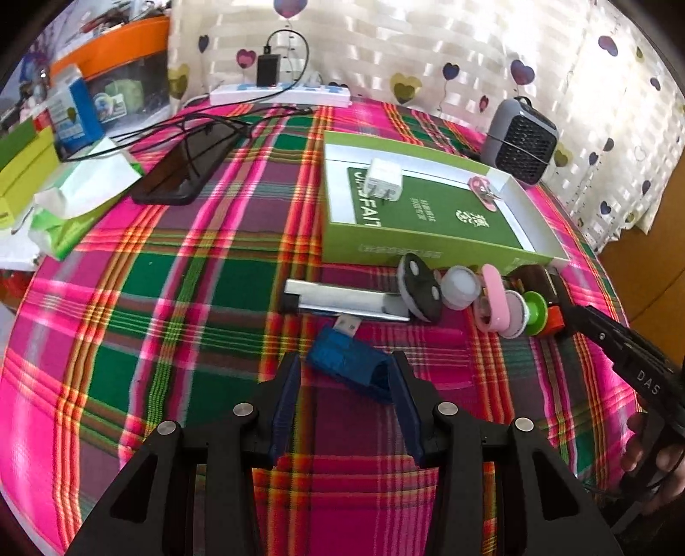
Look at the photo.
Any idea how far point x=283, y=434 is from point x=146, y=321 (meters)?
approx 0.119 meters

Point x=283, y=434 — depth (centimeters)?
Around 7.5 centimeters.

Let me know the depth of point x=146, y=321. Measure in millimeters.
I'd say 130 millimeters.

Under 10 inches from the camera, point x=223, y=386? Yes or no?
yes

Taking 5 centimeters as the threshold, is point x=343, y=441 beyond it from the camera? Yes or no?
yes

